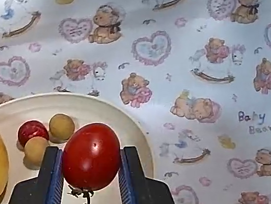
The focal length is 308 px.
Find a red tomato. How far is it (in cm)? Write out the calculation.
Location: (93, 146)
Edge pixels: (68, 139), (112, 181)
Size in pixels = √((112 - 68)² + (181 - 139)²) = 61 px
Actual size ≈ 2.5 cm
Depth = focal length × actual size / size in pixels = 308 × 2.5 / 61 = 12.6 cm
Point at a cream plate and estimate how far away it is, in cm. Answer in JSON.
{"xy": [133, 135], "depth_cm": 23.9}
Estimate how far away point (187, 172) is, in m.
0.226
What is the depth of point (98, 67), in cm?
28.6
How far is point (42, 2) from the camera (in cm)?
24.3
